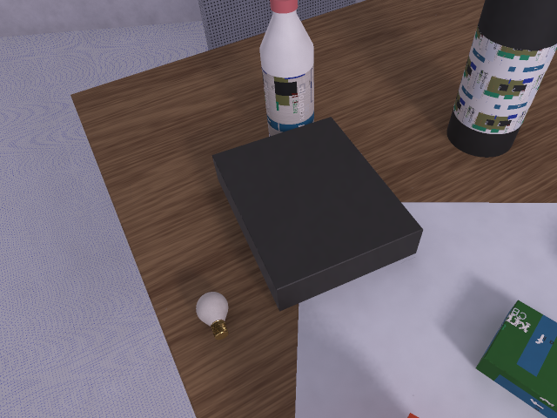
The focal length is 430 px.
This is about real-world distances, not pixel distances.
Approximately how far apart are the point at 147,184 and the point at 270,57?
23.0 cm

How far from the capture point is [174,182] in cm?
57.4

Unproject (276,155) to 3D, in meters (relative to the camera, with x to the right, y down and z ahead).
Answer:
(-0.002, -0.065, 0.527)

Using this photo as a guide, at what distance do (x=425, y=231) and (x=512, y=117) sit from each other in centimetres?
17.9

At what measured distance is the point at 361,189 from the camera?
48.2 centimetres

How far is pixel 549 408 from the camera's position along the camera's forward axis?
350mm

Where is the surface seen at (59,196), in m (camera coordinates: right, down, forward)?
(-0.831, -0.048, 1.673)

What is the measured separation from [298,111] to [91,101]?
0.366 m

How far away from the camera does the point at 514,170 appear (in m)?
0.547

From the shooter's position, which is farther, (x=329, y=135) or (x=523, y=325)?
(x=329, y=135)

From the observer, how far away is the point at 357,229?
447 millimetres

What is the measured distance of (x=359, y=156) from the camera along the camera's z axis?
0.516 m

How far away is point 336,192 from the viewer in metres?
0.481

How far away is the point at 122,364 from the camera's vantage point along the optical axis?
1.232m

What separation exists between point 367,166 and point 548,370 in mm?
268

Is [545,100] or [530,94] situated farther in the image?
[545,100]

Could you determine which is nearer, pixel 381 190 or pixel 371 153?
pixel 381 190
